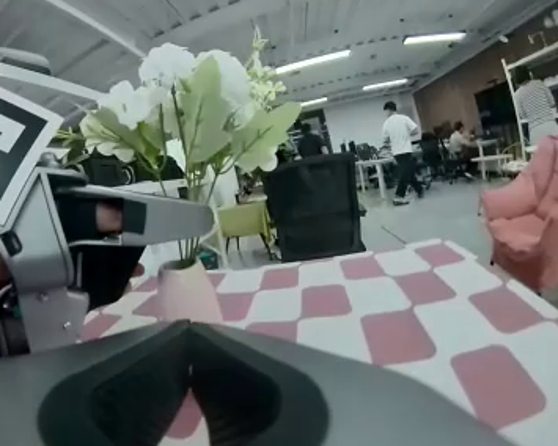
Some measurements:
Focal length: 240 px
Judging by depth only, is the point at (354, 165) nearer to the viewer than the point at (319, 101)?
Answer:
yes
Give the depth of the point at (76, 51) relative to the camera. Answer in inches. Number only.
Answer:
29.2
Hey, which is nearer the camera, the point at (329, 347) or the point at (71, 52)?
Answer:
point at (329, 347)
